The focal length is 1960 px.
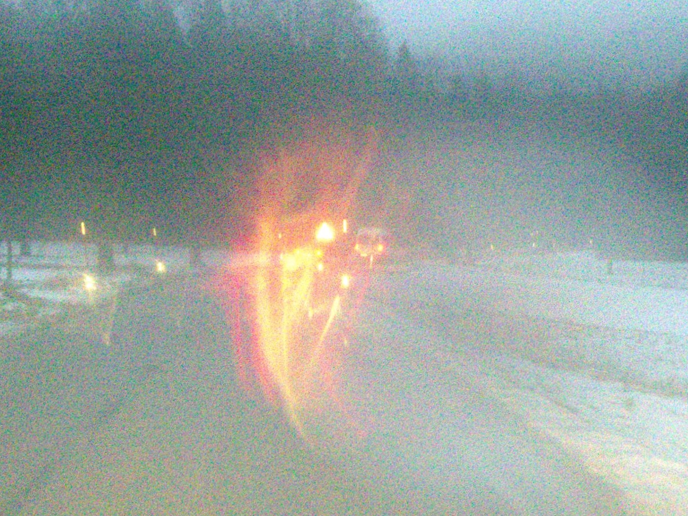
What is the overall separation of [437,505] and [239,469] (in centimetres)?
219

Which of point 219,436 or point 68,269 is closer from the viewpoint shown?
point 219,436

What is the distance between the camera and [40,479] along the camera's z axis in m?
12.8

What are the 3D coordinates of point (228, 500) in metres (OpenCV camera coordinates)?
(-0.71, 1.47, 11.97)

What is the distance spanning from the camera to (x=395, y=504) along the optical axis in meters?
11.8

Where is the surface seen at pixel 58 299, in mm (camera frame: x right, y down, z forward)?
(-7638, 1095, 52194)

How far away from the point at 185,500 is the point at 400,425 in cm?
476

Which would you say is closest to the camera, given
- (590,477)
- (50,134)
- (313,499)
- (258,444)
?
(313,499)

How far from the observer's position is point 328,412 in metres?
17.8

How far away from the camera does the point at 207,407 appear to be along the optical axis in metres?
17.8

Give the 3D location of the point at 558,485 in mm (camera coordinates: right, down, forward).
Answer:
(1424, 1501, 13069)

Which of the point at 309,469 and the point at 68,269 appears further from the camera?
the point at 68,269

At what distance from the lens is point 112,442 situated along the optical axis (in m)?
15.3

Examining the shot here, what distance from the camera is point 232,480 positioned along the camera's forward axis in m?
12.9

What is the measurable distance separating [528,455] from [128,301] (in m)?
38.3

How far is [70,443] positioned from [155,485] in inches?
117

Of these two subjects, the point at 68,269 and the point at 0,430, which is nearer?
the point at 0,430

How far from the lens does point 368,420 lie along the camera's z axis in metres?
17.9

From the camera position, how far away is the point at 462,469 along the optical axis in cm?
1368

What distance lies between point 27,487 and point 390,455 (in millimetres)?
3115

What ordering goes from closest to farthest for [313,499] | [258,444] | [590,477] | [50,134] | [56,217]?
[313,499] → [590,477] → [258,444] → [50,134] → [56,217]

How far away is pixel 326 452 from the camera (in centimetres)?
1470

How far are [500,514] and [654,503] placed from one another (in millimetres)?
941
